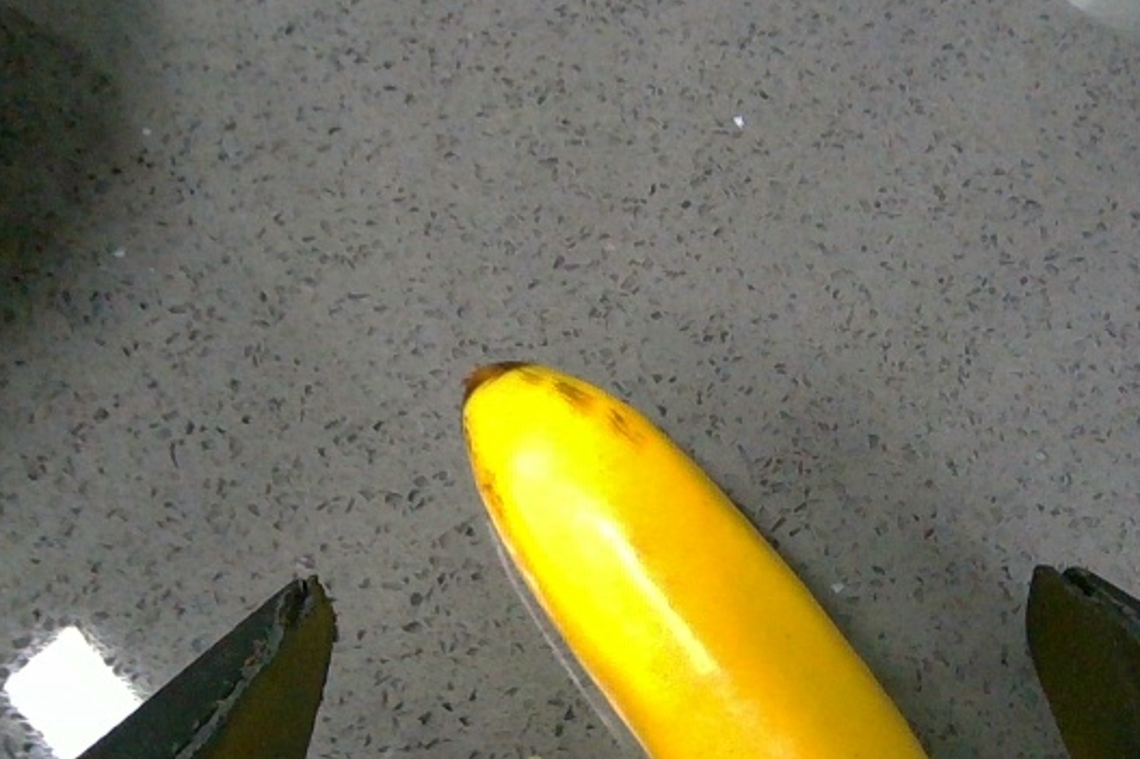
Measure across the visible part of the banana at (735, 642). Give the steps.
Real size ≈ 3.4 cm
Edges: (624, 718), (810, 592)
Size in the image = √((810 - 624)² + (718 - 592)²) = 225 px
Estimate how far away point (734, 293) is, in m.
0.186
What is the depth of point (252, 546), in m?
0.162
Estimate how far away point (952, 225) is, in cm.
19.5
